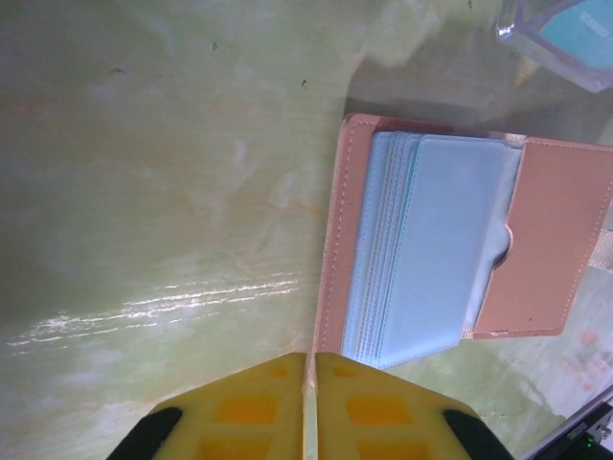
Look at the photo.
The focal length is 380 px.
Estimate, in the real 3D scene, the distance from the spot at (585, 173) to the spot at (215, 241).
It's about 17.8 cm.

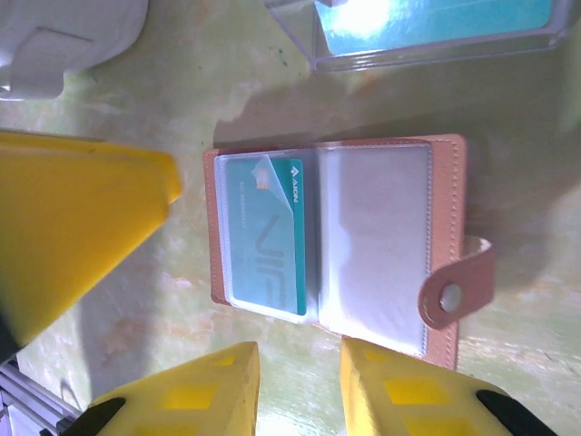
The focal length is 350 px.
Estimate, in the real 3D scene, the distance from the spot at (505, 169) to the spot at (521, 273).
It's about 4.5 cm.

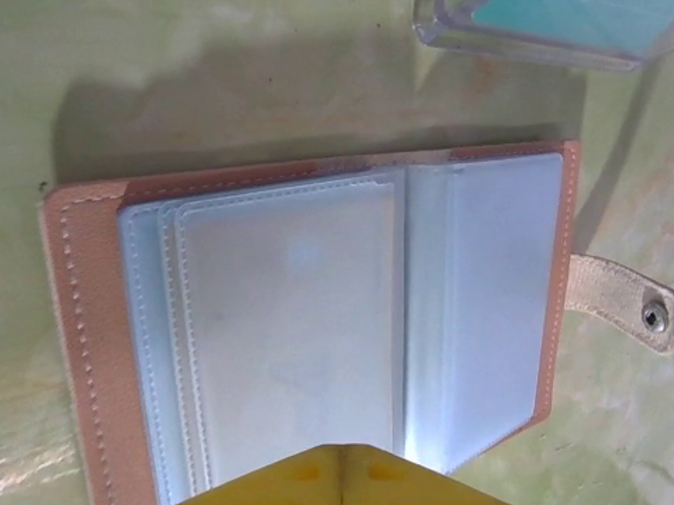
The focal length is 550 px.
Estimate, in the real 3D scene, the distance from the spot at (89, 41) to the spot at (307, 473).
It's about 8.4 cm.

